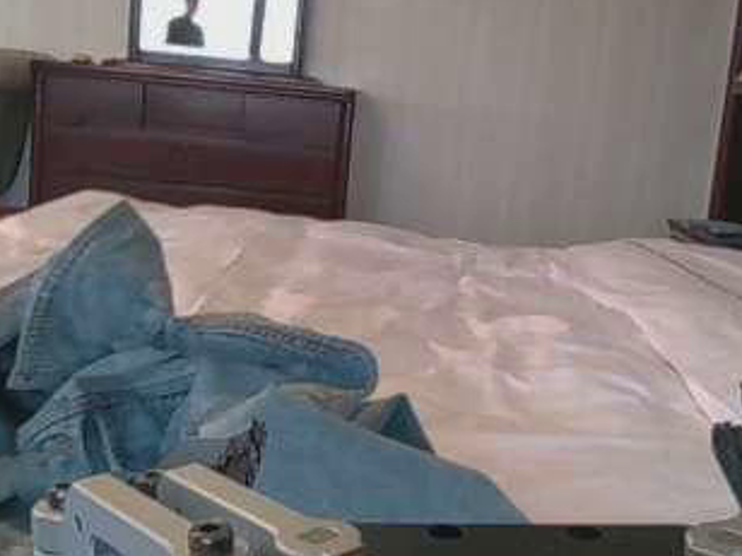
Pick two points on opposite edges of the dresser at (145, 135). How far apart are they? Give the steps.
Real size ≈ 112.8 cm
Edge pixels: (35, 129), (348, 147)
Size in the image = sqrt((348 - 35)^2 + (147 - 129)^2) = 314 px
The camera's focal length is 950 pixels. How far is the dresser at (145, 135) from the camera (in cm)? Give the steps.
Depth = focal length * real size / size in the image = 950 * 112.8 / 314 = 341.3 cm
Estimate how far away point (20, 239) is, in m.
1.491
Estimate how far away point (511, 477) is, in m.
0.817
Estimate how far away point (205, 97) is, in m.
3.437
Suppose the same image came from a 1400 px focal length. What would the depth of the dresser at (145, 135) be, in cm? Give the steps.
Depth = focal length * real size / size in the image = 1400 * 112.8 / 314 = 502.9 cm
